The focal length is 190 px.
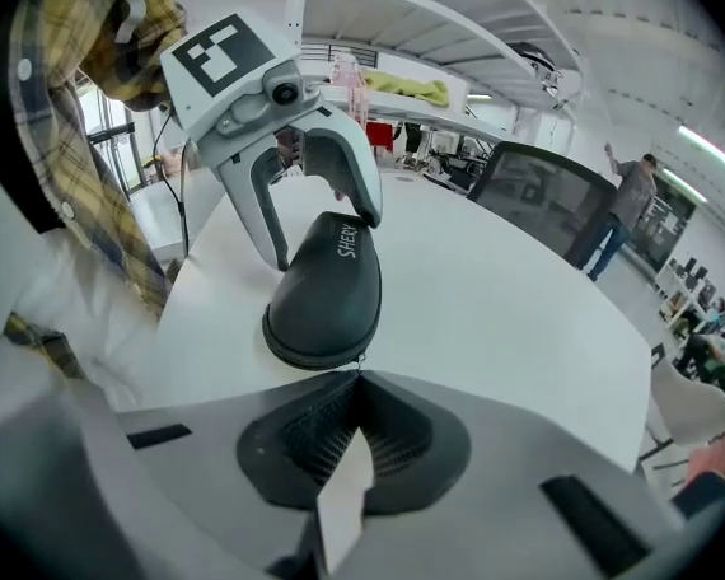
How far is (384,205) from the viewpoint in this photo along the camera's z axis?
0.377 m

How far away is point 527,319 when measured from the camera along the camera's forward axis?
0.624 ft

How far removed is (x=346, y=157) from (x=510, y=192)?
747mm

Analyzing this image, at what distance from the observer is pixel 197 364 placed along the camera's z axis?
13.4cm

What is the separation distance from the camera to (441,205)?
1.325ft

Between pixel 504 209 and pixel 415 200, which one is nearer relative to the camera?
pixel 415 200

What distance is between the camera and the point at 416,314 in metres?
0.194

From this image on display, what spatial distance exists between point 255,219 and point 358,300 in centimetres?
9.1

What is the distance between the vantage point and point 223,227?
0.931 feet

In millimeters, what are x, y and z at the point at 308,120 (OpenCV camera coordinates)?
(-40, -125, 108)

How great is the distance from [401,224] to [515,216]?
549 mm

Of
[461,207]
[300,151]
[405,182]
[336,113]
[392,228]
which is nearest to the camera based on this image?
[336,113]

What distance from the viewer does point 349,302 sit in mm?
108

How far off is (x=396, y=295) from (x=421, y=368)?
8.3cm

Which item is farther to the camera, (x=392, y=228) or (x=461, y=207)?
(x=461, y=207)

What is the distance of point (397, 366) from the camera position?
0.511 feet

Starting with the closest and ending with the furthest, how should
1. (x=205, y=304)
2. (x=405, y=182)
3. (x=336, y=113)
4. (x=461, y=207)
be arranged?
(x=336, y=113) → (x=205, y=304) → (x=461, y=207) → (x=405, y=182)

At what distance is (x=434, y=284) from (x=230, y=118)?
25.0cm

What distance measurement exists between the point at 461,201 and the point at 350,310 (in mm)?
483

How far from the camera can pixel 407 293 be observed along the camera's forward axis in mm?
214

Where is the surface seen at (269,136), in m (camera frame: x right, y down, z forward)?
(-0.066, -0.108, 0.104)

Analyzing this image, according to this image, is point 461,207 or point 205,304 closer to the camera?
point 205,304

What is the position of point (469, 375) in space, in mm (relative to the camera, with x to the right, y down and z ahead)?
(94, 76, 150)
